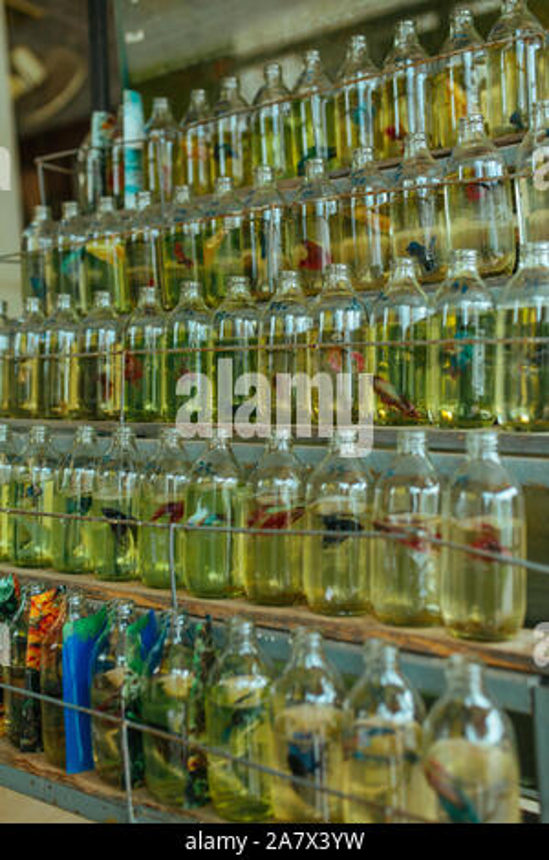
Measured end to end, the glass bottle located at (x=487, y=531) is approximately 17.8 cm.
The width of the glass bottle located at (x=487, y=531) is 6.8 cm.
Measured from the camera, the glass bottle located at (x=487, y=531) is 115.7 cm away.
